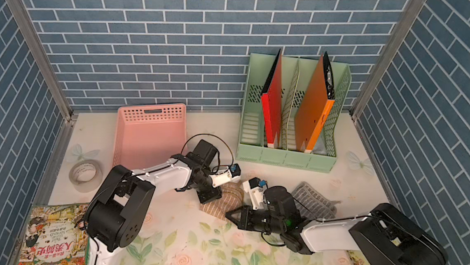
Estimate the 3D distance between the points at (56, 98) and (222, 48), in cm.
67.6
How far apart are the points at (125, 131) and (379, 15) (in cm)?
94.8
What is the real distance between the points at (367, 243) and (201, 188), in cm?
46.5
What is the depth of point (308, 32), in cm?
100.2
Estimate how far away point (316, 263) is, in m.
0.858
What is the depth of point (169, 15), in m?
0.951
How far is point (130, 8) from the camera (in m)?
0.934
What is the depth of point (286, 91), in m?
1.126
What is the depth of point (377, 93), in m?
1.138
